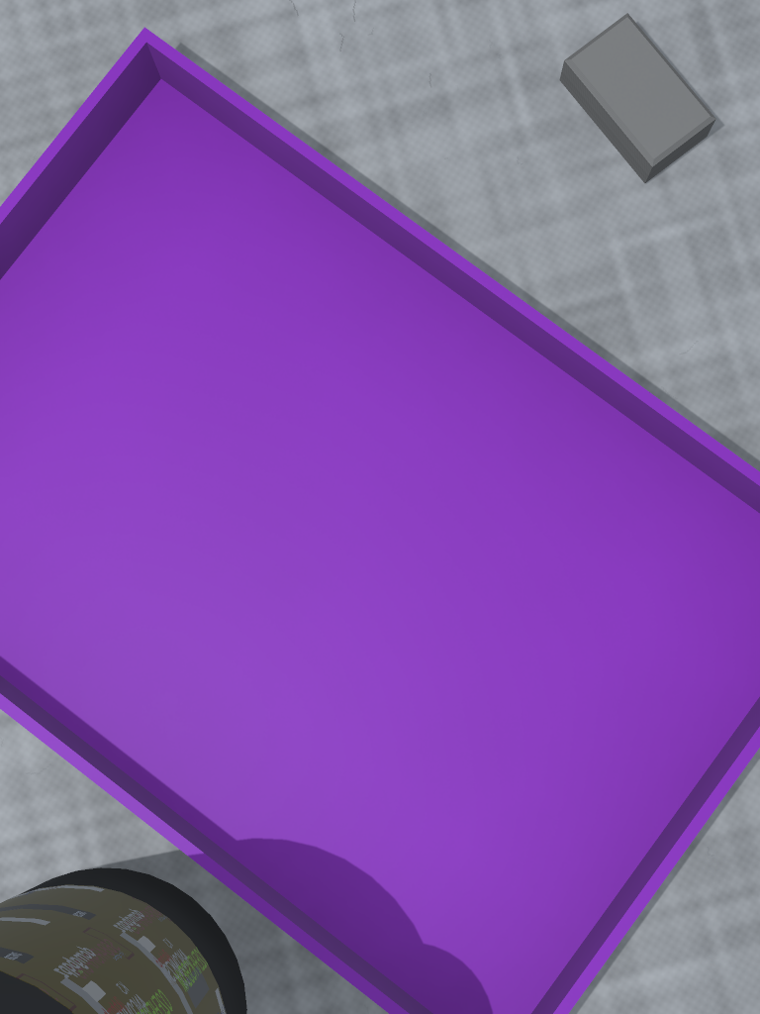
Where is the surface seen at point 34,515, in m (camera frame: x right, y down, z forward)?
(-0.094, 0.002, 0.420)

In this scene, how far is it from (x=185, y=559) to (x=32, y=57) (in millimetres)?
152

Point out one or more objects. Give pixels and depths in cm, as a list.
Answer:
- block (636, 98): 41.8 cm

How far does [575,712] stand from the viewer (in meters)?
0.411

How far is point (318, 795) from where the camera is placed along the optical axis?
1.342ft

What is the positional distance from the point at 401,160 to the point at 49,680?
0.174m

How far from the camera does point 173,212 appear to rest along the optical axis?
1.412 feet

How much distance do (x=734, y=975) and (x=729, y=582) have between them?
0.338ft

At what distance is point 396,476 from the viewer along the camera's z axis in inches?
16.52

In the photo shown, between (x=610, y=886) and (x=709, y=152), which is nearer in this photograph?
(x=610, y=886)

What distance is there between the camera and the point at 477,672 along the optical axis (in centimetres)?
41.2

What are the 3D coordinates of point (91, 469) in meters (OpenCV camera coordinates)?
(-0.079, -0.010, 0.422)

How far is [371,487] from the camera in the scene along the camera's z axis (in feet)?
1.376

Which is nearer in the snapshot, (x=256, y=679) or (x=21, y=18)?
(x=256, y=679)

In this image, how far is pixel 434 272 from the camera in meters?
0.422

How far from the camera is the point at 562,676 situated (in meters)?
0.412
